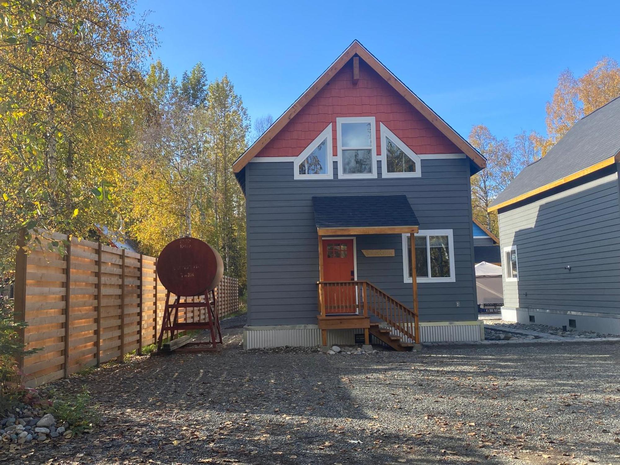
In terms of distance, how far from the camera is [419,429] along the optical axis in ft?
17.5

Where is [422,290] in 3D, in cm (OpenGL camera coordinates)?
(294, -150, -1333)

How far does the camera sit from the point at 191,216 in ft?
91.0

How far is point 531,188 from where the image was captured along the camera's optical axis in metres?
18.1

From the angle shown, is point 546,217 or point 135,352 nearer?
point 135,352

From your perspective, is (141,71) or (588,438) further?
(141,71)

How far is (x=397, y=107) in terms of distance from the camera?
1373cm

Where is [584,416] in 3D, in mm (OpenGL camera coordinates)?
(3124, -2091, -5820)

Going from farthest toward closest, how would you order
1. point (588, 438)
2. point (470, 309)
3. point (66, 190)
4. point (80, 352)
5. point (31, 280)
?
point (470, 309)
point (66, 190)
point (80, 352)
point (31, 280)
point (588, 438)

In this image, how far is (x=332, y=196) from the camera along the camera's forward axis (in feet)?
44.3

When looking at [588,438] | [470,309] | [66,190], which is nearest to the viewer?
[588,438]

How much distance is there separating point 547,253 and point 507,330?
313 cm

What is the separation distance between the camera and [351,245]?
13.5 m

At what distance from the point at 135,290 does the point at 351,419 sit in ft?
22.8

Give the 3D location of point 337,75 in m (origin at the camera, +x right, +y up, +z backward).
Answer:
(0.73, 4.21, -13.71)

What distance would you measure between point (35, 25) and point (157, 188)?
19.2m

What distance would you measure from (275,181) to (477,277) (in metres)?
16.1

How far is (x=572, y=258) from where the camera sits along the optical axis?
15984 millimetres

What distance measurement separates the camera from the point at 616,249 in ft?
45.5

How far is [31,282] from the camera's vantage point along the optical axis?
679 centimetres

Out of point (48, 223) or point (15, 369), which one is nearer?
point (15, 369)

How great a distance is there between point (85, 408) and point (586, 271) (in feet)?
47.4

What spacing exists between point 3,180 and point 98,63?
479 centimetres
